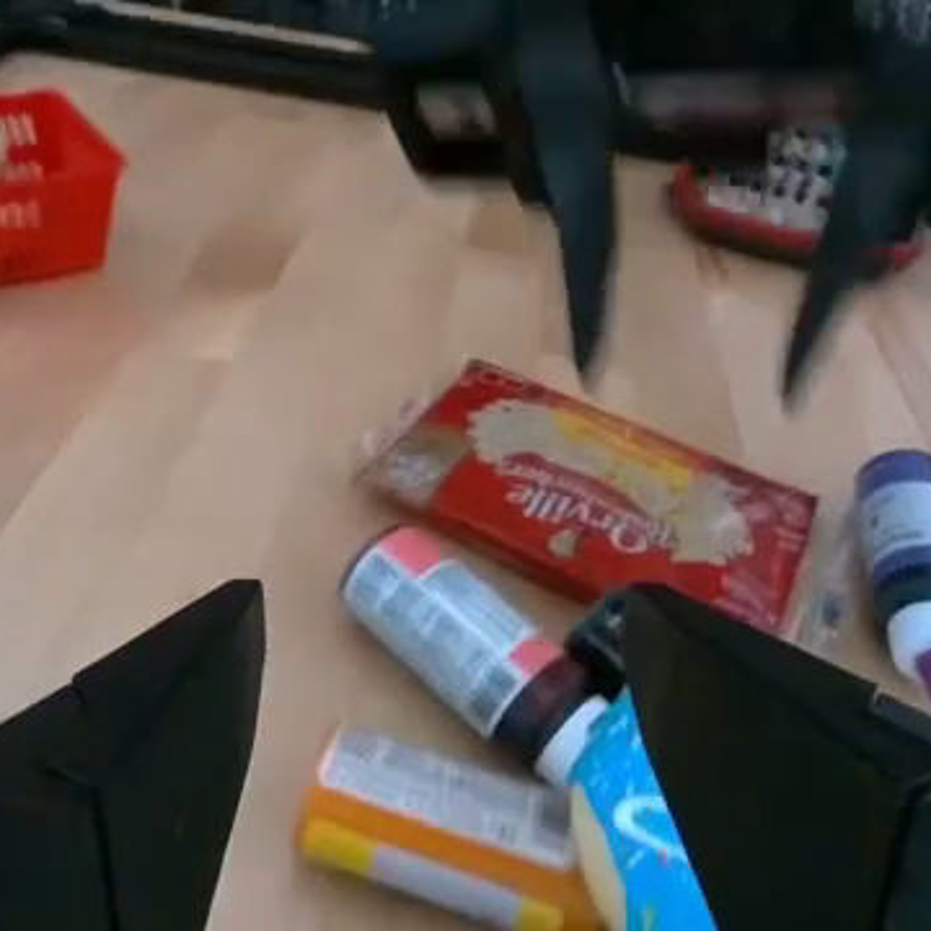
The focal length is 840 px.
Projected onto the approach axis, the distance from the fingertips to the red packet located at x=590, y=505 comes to 194 mm.
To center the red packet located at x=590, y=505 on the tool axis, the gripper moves 74 mm right and 62 mm down.
